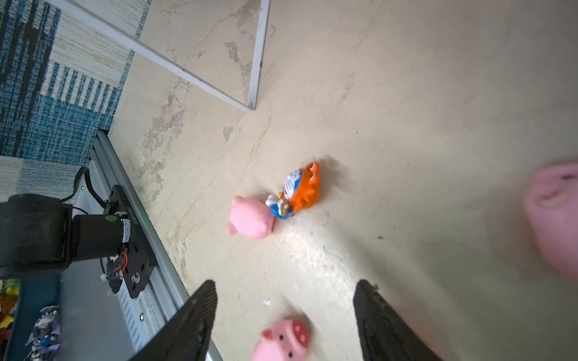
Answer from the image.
estimated depth of the plain pink plastic pig @ column 284, row 342 (cm) = 14
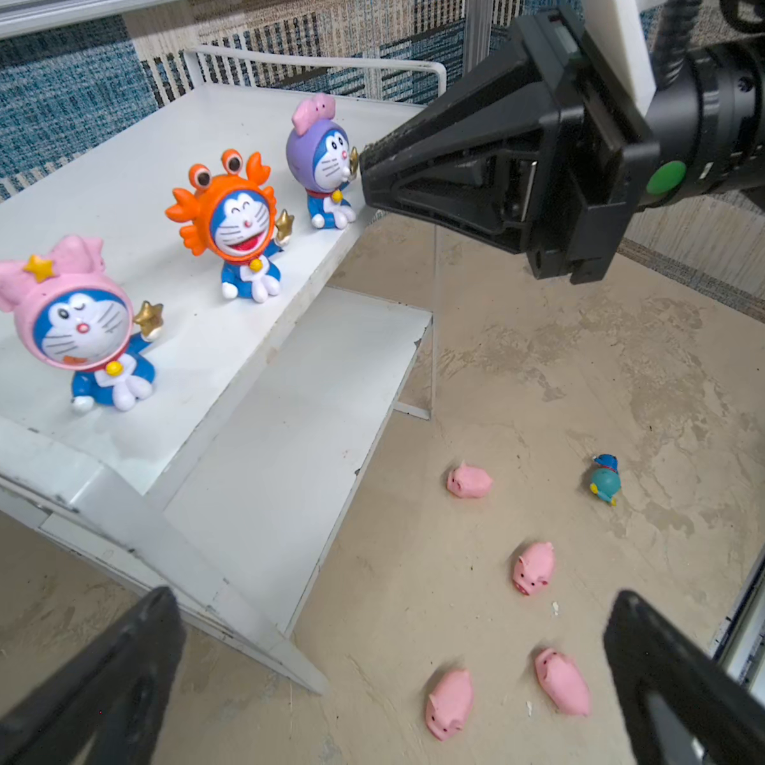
estimated depth of the toy @ column 225, row 211 (cm) = 15
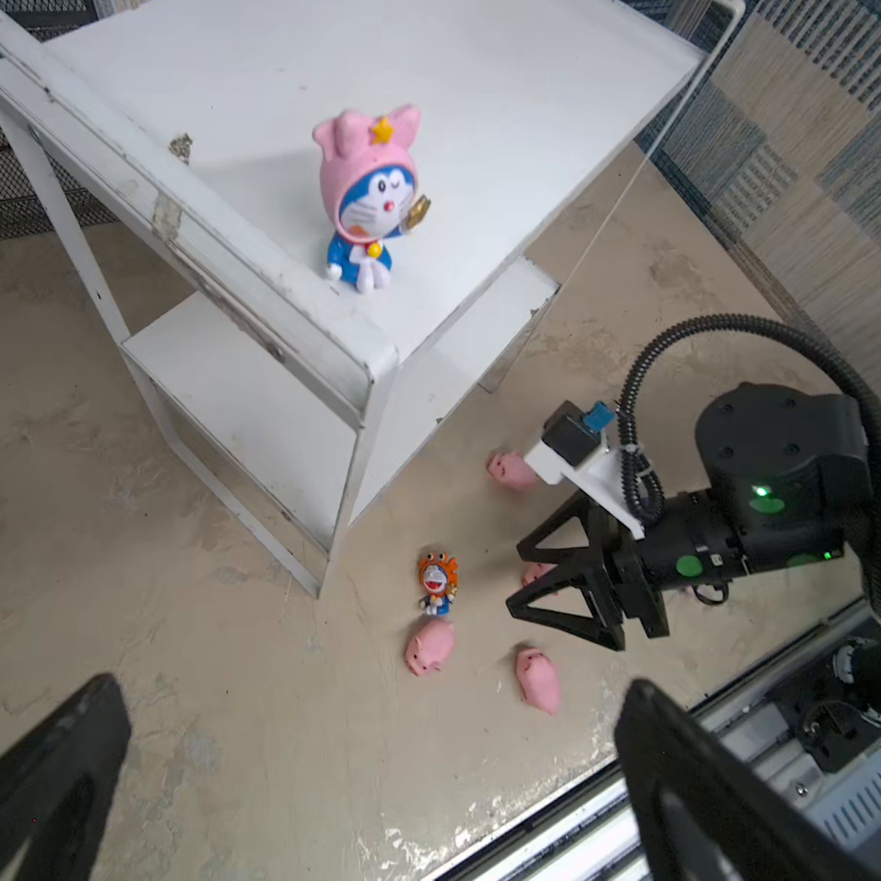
estimated depth of the pink pig @ column 432, row 644 (cm) = 42
